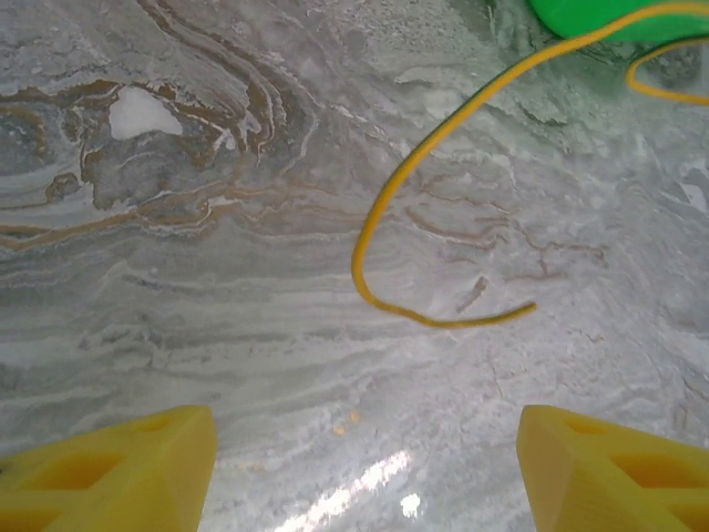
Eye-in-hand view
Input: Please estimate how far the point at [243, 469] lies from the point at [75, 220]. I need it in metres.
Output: about 0.093m
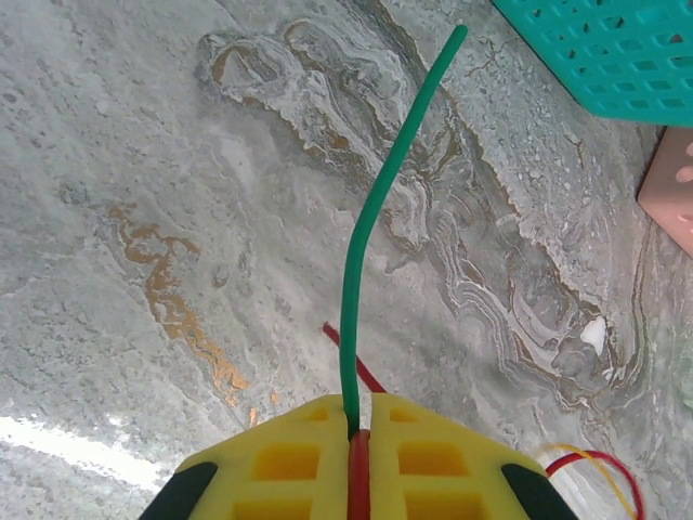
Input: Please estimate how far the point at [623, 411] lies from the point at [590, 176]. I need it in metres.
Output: about 0.139m
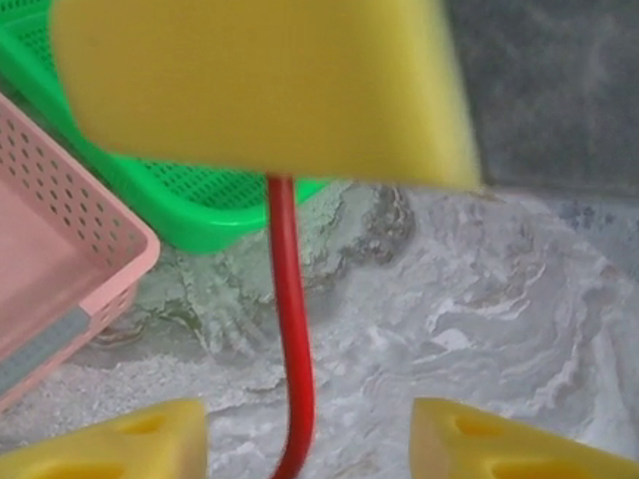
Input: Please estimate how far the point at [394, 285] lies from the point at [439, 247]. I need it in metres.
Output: about 0.072m
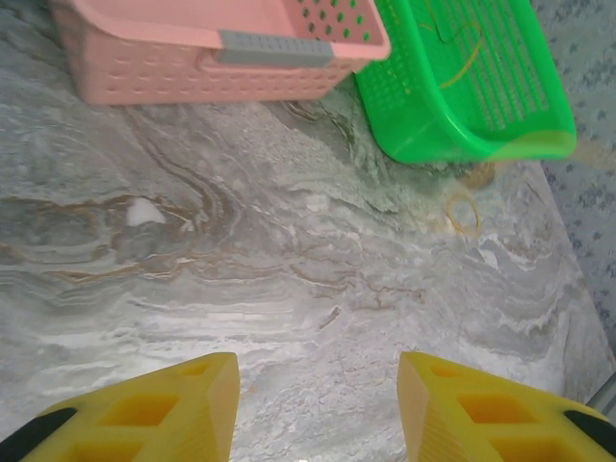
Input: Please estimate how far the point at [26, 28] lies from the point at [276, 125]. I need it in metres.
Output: about 0.167m
